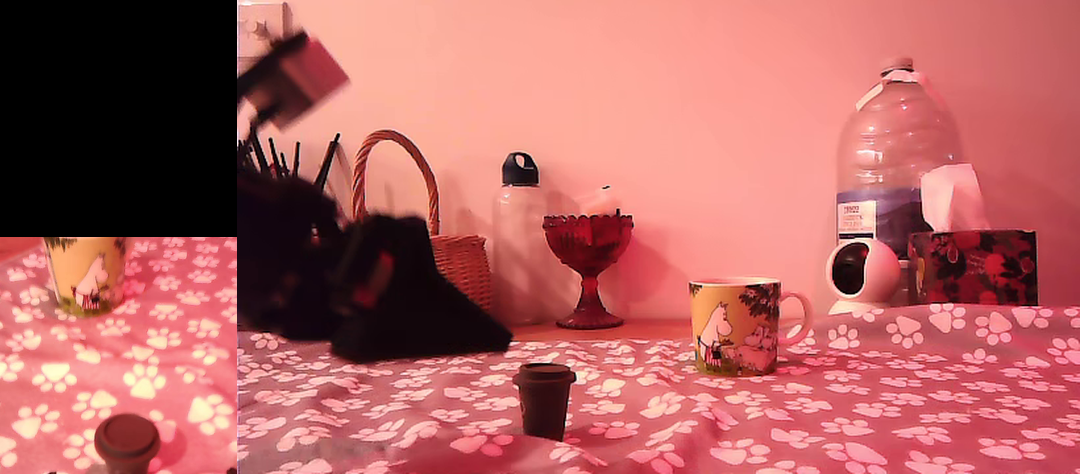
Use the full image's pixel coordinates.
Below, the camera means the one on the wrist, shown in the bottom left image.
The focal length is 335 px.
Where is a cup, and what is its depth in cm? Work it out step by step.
Location: (84, 268)
Endpoints: (48, 270), (123, 270)
Size in the image = 123 − 48 = 75 px
Physical size ≈ 7.2 cm
Depth = focal length × physical size ÷ size in the image = 335 × 7.2 ÷ 75 = 32.2 cm
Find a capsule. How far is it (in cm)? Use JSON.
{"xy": [127, 450], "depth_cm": 17.3}
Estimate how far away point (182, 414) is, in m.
0.244
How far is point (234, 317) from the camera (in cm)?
33.7
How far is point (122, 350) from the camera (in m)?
0.300
